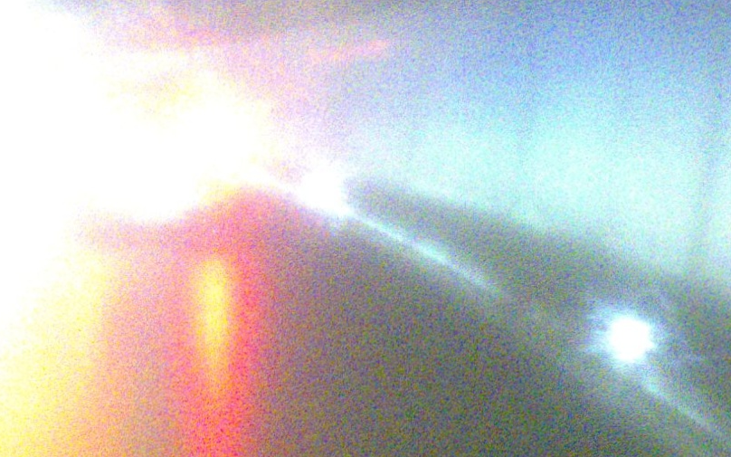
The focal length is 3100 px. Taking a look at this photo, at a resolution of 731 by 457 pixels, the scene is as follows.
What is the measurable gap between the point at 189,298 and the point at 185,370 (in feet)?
2.35

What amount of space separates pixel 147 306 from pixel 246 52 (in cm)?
269

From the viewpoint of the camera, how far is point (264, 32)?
3069 cm

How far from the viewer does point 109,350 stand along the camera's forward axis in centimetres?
3070

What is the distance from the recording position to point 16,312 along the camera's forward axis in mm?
20420

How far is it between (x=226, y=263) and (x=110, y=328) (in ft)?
4.32

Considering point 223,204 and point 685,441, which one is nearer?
point 685,441

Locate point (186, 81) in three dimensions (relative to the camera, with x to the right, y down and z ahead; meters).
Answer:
(-1.78, -1.45, 30.75)

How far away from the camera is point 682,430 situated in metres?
13.8

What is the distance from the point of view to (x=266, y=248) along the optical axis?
101 feet

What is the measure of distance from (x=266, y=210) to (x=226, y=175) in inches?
21.0

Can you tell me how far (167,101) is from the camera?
3082cm

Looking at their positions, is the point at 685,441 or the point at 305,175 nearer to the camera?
the point at 685,441

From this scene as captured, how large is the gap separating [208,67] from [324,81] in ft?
3.87

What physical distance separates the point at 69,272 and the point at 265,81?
107 inches

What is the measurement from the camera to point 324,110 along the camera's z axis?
101 feet

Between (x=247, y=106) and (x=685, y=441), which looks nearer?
(x=685, y=441)

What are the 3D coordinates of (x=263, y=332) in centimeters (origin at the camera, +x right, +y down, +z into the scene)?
(-101, 103, 3079)

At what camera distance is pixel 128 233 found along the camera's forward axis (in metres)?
30.7

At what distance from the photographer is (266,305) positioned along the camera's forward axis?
100 ft

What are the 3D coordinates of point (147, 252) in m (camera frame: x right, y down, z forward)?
(-2.17, 0.23, 30.76)
